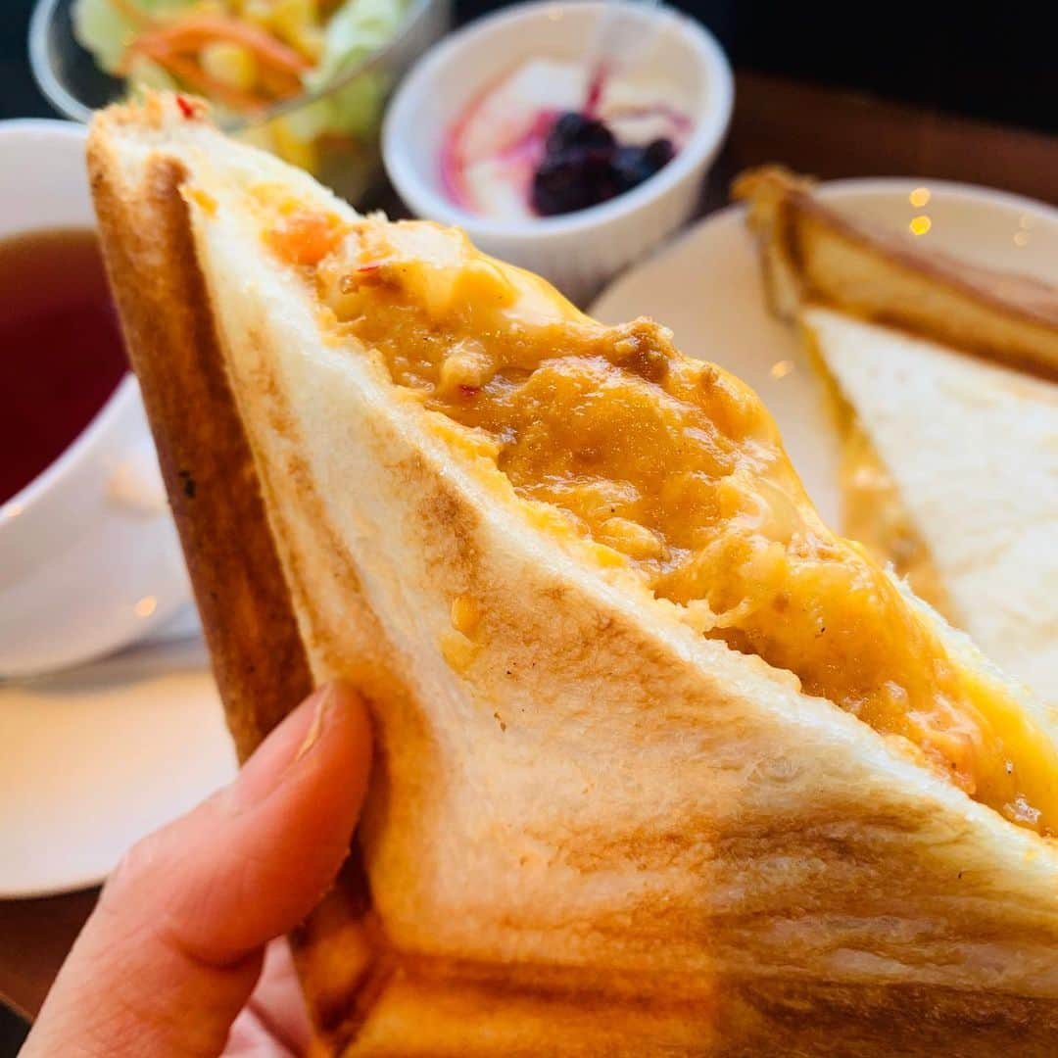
**Question:** Say which is more distant from the camera: the carrot strip at [228, 31] or the browned toast crust at [202, 449]. Reply in plain English.
**Answer:** The carrot strip sits farther back.

